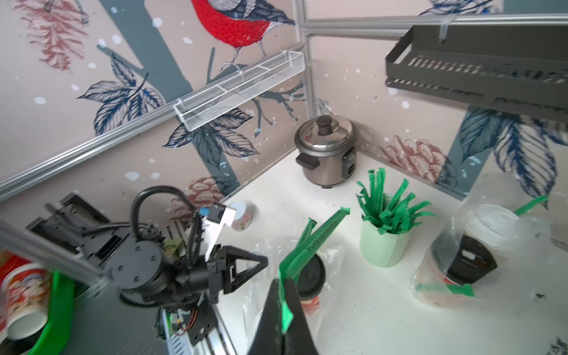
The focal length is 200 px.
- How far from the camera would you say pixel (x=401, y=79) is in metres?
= 0.446
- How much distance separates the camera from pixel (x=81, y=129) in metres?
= 0.506
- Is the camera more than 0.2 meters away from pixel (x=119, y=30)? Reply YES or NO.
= YES
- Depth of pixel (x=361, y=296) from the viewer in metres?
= 0.485
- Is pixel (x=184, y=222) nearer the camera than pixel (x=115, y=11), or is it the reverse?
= pixel (x=115, y=11)
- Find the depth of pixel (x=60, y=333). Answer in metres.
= 0.528
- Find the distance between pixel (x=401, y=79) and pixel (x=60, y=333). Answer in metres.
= 1.044
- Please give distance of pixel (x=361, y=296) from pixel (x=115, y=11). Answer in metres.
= 0.853
